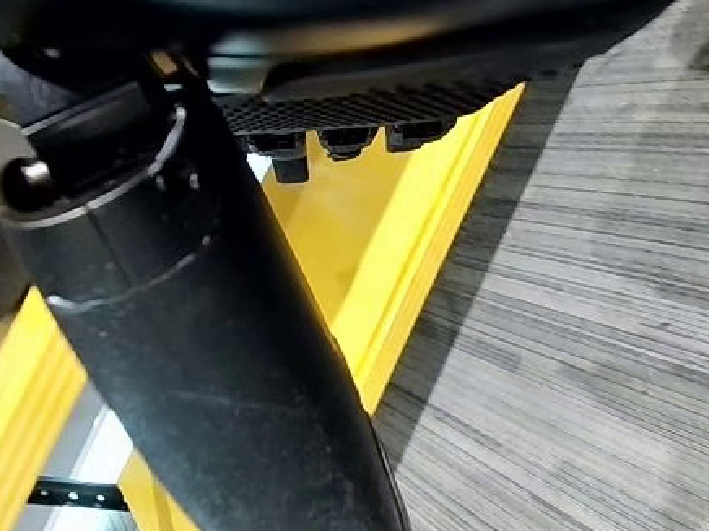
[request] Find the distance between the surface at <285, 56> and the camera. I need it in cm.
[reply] 6.1 cm
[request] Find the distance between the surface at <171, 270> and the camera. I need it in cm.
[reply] 6.3 cm
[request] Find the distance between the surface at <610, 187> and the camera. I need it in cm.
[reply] 74.4 cm
